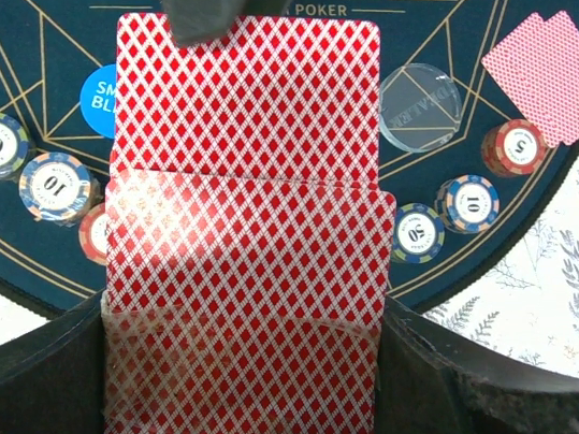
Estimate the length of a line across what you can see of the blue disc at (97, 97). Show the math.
True size ≈ 4.2 cm
Endpoints: (96, 132), (98, 67)
Size in the image = √((98 − 96)² + (132 − 67)²) = 65 px
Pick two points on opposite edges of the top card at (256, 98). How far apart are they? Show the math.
True size ≈ 6.2 cm
Endpoints: (117, 93), (377, 104)
Size in the image = √((377 − 117)² + (104 − 93)²) = 260 px
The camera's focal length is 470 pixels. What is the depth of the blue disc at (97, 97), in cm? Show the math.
Distance from the camera = focal length × true size / size in the image = 470 × 4.2 / 65 = 30.4 cm
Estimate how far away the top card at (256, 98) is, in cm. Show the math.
Distance from the camera = focal length × true size / size in the image = 470 × 6.2 / 260 = 11.2 cm
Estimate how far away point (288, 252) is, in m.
0.106
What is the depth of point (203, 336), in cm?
9.5
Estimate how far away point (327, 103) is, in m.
0.110
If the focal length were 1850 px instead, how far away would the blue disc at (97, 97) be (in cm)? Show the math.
Distance from the camera = focal length × true size / size in the image = 1850 × 4.2 / 65 = 119.5 cm
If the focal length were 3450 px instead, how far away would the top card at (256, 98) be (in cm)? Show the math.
Distance from the camera = focal length × true size / size in the image = 3450 × 6.2 / 260 = 82.3 cm
